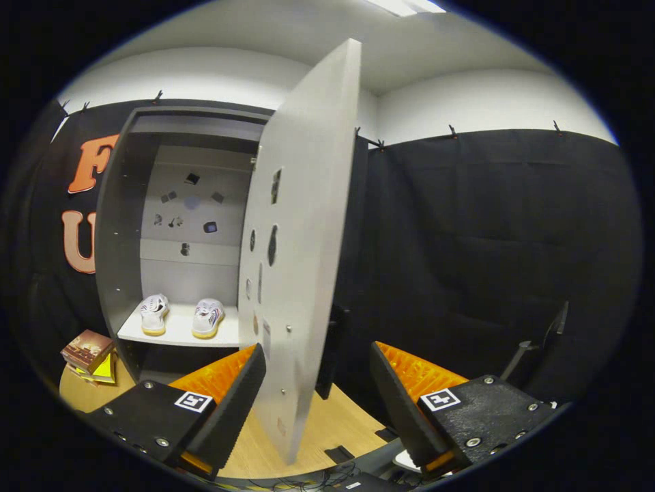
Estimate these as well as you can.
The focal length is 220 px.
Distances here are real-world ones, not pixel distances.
The distance separating point (394, 305) and point (166, 186) is roughly 1105 millimeters.
The z-distance from the camera to point (391, 221) is 1096 millimeters.
Comparing point (454, 291) and point (166, 186), the smaller distance from the camera belongs to point (166, 186).
The distance from the camera to point (394, 305) is 1000 millimeters.
The camera sees point (147, 214) at a depth of 552 millimeters.
Relative to the camera, point (419, 158) sits at a depth of 976 millimeters.
Point (162, 301) is at a depth of 477 millimeters.
